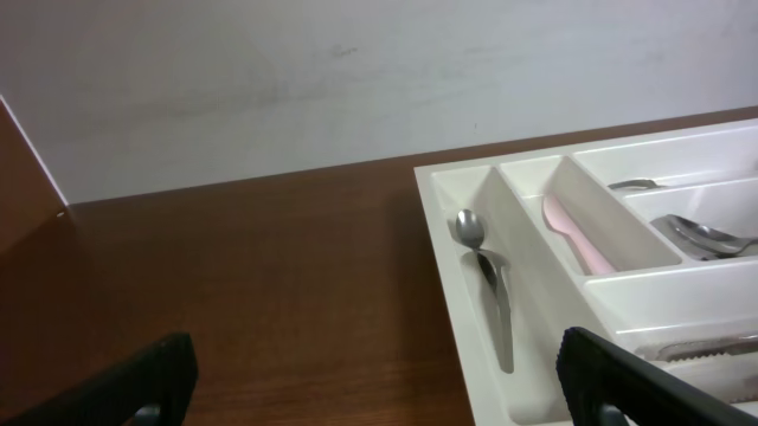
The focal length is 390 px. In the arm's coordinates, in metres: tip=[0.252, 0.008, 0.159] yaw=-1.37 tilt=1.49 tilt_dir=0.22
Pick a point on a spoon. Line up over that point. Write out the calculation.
Spoon: pixel (706, 237)
Where the gripper would land: below the image
Error right in the image ≈ 0.273 m
Error up in the image ≈ 0.220 m
Image right, in the arm's axes = (cos(yaw), sin(yaw)) = (cos(-1.37), sin(-1.37)) = (0.199, -0.980)
Image up, in the arm's axes = (-sin(yaw), cos(yaw)) = (0.980, 0.199)
Move = error right * image right + error up * image up = 0.273 * (0.199, -0.980) + 0.220 * (0.980, 0.199) = (0.270, -0.224) m
Target = tip + move = (0.252, 0.008) + (0.270, -0.224) = (0.522, -0.216) m
Length of the move = sqrt(0.270^2 + (-0.224)^2) = 0.351 m
Lined up already (within 0.02 m)? 0.351 >= 0.02, so no
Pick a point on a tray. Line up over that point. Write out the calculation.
Tray: pixel (675, 297)
Where the gripper would land: below the image
Error right in the image ≈ 0.192 m
Error up in the image ≈ 0.138 m
Image right, in the arm's axes = (cos(yaw), sin(yaw)) = (cos(-1.37), sin(-1.37)) = (0.199, -0.980)
Image up, in the arm's axes = (-sin(yaw), cos(yaw)) = (0.980, 0.199)
Move = error right * image right + error up * image up = 0.192 * (0.199, -0.980) + 0.138 * (0.980, 0.199) = (0.173, -0.161) m
Target = tip + move = (0.252, 0.008) + (0.173, -0.161) = (0.425, -0.153) m
Length of the move = sqrt(0.173^2 + (-0.161)^2) = 0.236 m
Lined up already (within 0.02 m)? 0.236 >= 0.02, so no
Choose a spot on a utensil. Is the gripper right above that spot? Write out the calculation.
Utensil: pixel (559, 220)
Where the gripper would land: below the image
Error right in the image ≈ 0.169 m
Error up in the image ≈ 0.284 m
Image right, in the arm's axes = (cos(yaw), sin(yaw)) = (cos(-1.37), sin(-1.37)) = (0.199, -0.980)
Image up, in the arm's axes = (-sin(yaw), cos(yaw)) = (0.980, 0.199)
Move = error right * image right + error up * image up = 0.169 * (0.199, -0.980) + 0.284 * (0.980, 0.199) = (0.312, -0.109) m
Target = tip + move = (0.252, 0.008) + (0.312, -0.109) = (0.564, -0.101) m
Length of the move = sqrt(0.312^2 + (-0.109)^2) = 0.330 m
Lined up (within 0.02 m)? 0.330 >= 0.02, so no
